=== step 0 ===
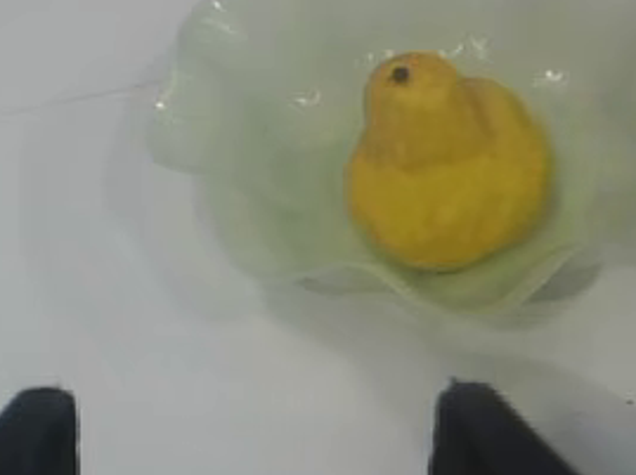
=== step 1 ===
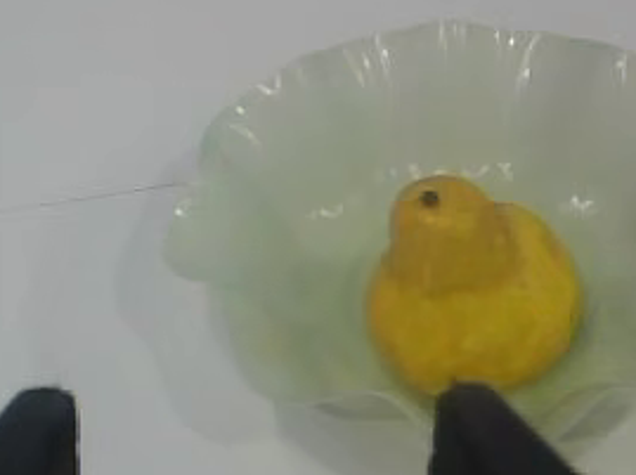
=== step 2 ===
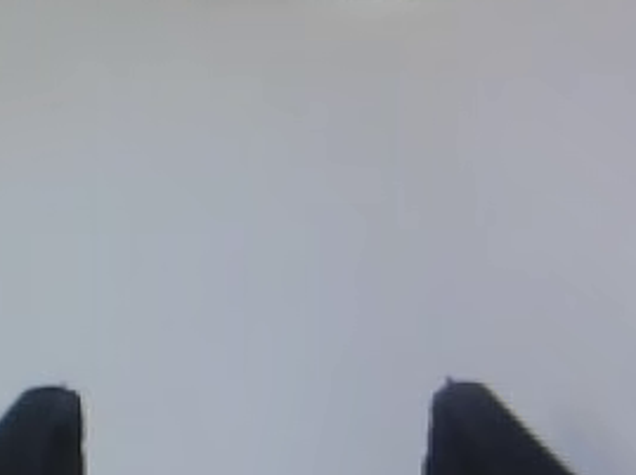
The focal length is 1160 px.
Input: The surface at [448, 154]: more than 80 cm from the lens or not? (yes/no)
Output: No
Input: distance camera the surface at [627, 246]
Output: 41.6 cm
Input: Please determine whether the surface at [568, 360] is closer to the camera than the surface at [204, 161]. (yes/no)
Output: Yes
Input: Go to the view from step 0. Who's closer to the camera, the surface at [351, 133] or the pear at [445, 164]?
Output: The pear at [445, 164]
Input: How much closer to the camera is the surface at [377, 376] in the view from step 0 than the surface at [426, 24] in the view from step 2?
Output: 7.3 cm
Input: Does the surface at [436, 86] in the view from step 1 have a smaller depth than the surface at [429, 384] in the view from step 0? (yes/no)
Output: No
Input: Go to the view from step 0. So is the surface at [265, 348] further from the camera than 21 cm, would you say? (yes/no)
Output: Yes
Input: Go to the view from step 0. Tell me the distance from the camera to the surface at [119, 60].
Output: 53.9 cm
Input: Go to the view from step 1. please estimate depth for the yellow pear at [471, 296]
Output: 39.0 cm
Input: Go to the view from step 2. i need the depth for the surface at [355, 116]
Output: 46.4 cm
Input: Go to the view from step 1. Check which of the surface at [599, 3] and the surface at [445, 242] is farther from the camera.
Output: The surface at [599, 3]
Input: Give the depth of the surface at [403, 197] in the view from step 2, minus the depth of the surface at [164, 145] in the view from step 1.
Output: -10.3 cm
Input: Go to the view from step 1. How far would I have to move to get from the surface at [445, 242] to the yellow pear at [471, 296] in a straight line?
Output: 2.3 cm
